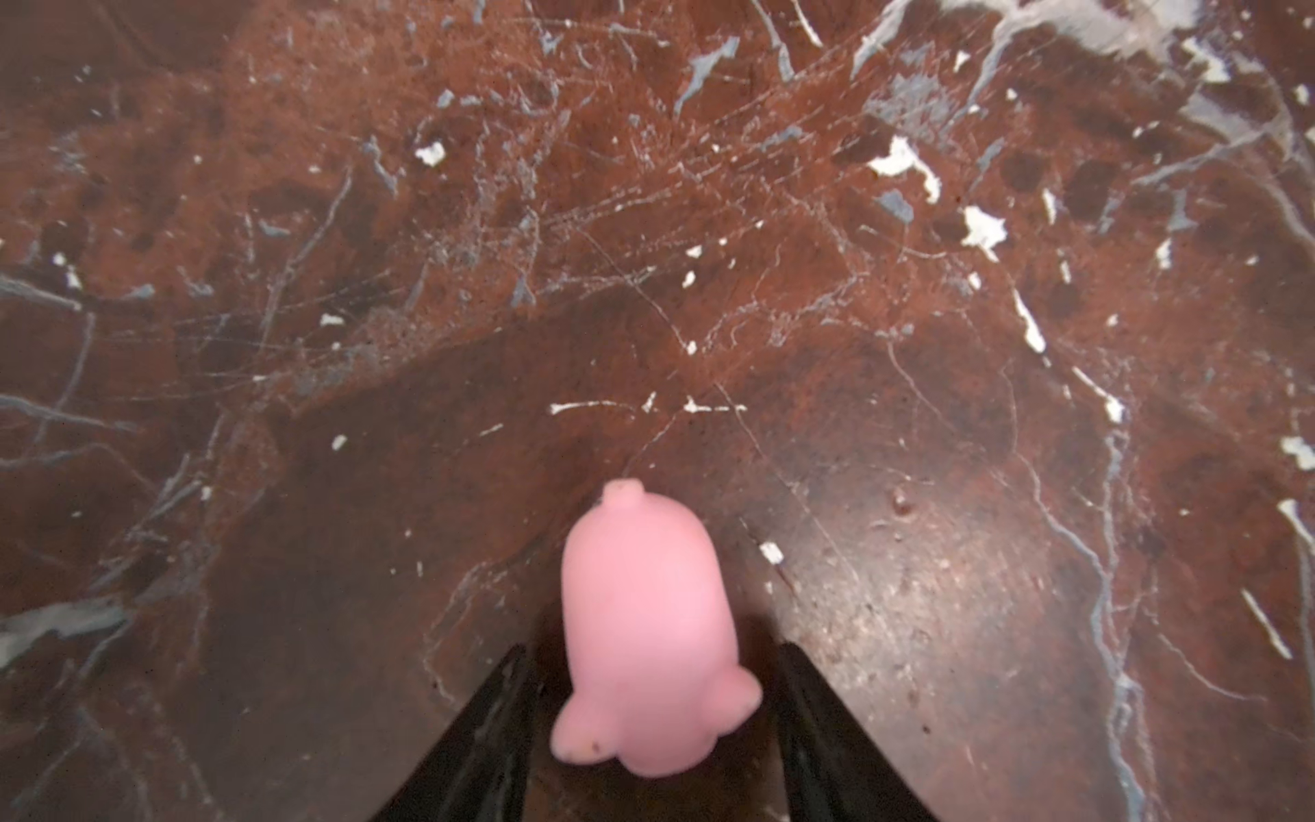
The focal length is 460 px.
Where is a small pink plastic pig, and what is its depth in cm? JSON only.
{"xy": [664, 694], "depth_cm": 7.7}
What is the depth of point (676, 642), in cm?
7.7
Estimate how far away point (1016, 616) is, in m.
0.099
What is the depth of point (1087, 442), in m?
0.101
